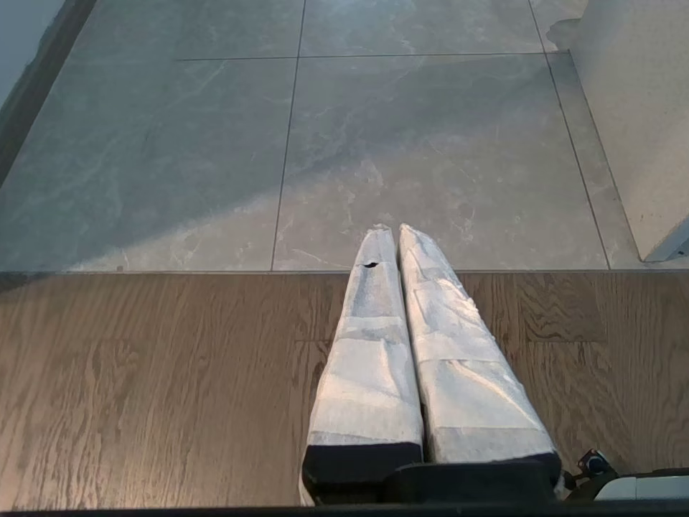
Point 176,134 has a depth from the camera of 110.4 cm.
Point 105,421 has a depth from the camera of 75.5 cm.
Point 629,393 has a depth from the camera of 72.7 cm.
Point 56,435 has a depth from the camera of 74.8 cm.
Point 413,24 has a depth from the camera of 128.5 cm.
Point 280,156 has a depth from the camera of 104.7 cm.
